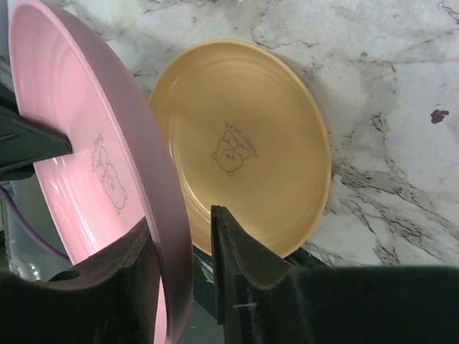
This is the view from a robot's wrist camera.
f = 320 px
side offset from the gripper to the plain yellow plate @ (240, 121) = right: 41 mm
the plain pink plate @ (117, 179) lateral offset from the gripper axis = left: 46 mm
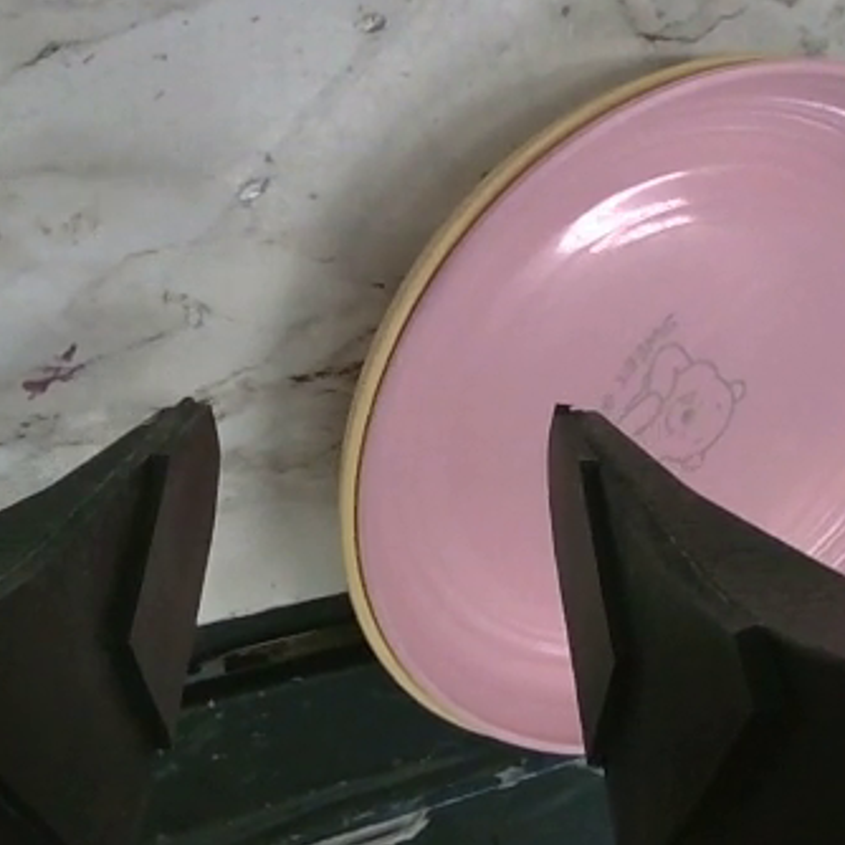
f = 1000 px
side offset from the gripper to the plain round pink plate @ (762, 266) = right: 98 mm
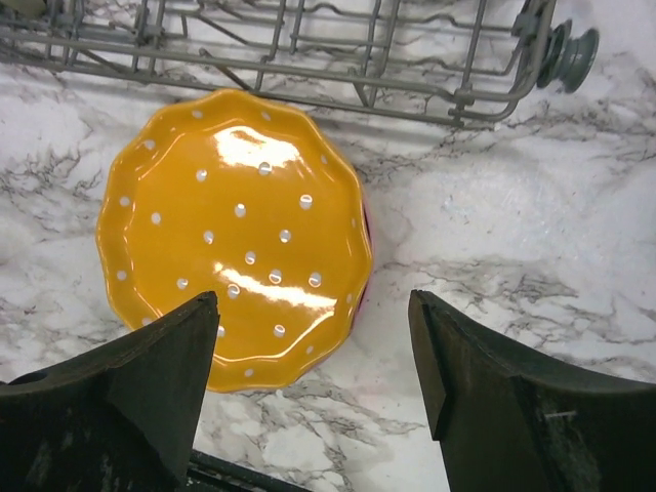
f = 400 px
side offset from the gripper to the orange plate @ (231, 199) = left: 61 mm
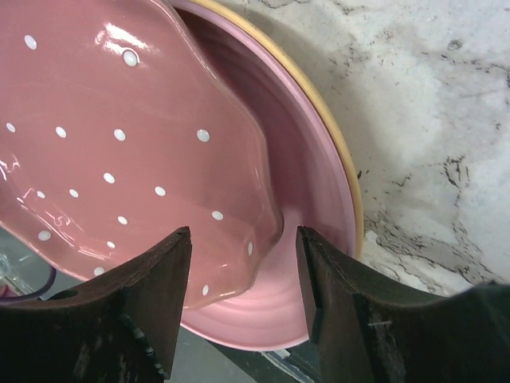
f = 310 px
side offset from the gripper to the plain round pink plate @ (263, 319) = right: 9 mm
